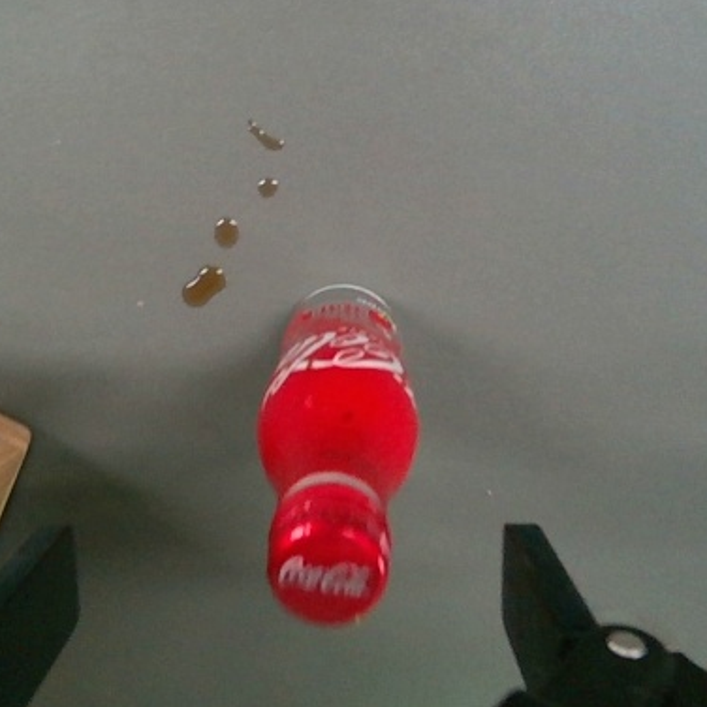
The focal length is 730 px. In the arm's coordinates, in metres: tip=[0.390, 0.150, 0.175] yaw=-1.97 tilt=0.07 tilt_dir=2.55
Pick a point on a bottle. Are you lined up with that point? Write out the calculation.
Bottle: at (339, 439)
Where the gripper would land: (284, 520)
Gap right in the image ≈ 0.012 m
Gap up in the image ≈ 0.005 m
Image right, in the arm's axes = (cos(yaw), sin(yaw)) = (cos(-1.97), sin(-1.97)) = (-0.389, -0.921)
Image up, in the arm's axes = (-sin(yaw), cos(yaw)) = (0.921, -0.389)
Move = gap right * image right + gap up * image up = 0.012 * (-0.389, -0.921) + 0.005 * (0.921, -0.389) = (0.000, -0.013) m
Goal = tip + move = (0.390, 0.150) + (0.000, -0.013) = (0.390, 0.137) m
Length of the move = sqrt(0.000^2 + (-0.013)^2) = 0.013 m
Lined up (within 0.02 m)? 0.013 < 0.02, so yes
